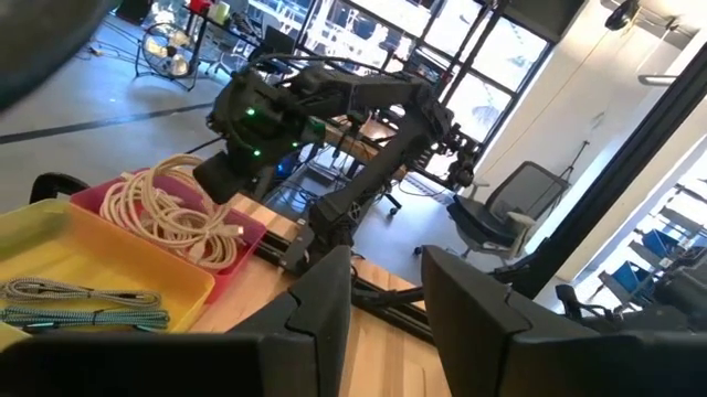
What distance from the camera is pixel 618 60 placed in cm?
383.7

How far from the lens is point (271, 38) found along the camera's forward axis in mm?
4090

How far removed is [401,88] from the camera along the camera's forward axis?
0.589 metres

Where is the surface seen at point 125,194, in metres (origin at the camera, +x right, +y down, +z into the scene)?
(-0.370, -0.012, 0.569)

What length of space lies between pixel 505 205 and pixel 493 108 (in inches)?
80.62

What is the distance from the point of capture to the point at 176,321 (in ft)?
1.606

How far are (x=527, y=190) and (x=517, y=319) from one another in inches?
121.59

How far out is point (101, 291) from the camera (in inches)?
17.96

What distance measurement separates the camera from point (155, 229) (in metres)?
0.547

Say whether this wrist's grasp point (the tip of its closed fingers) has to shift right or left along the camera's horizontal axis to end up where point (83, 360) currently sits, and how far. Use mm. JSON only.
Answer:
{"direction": "left", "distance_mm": 37}

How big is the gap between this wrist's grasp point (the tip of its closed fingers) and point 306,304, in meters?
0.046

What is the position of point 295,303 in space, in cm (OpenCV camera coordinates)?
(-1.2, 1.9, 6.8)

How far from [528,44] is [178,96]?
397.5 cm

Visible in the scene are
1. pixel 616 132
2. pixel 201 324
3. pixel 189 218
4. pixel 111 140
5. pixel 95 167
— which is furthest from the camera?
pixel 616 132

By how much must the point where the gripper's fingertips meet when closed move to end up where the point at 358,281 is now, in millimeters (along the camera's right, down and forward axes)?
(-5, 147, 638)

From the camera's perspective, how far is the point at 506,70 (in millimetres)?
4319

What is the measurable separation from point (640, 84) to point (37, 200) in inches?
196.33

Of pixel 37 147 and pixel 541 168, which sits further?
pixel 541 168

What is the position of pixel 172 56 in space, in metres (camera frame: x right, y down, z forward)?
(-2.008, -1.599, 3.894)

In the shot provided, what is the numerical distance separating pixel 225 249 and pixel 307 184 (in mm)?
2275

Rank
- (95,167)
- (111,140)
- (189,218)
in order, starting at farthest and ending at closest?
(111,140), (95,167), (189,218)

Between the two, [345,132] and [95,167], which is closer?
[345,132]

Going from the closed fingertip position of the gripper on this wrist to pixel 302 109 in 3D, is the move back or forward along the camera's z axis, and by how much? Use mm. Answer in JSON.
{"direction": "forward", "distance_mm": 362}

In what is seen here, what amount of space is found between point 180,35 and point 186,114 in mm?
1145

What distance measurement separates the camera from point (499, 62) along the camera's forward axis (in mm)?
4322

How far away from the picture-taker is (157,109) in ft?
10.465

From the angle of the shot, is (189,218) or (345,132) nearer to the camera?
(189,218)
